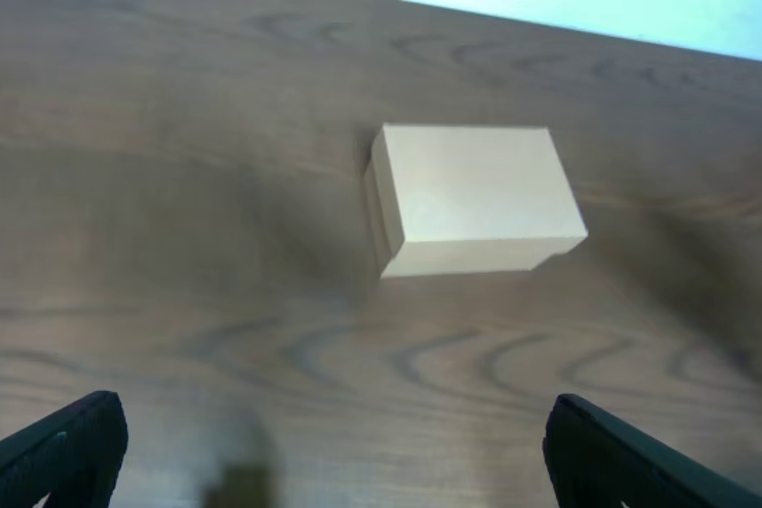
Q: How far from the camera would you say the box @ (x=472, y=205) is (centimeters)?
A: 45.1 cm
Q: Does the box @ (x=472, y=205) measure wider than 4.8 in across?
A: yep
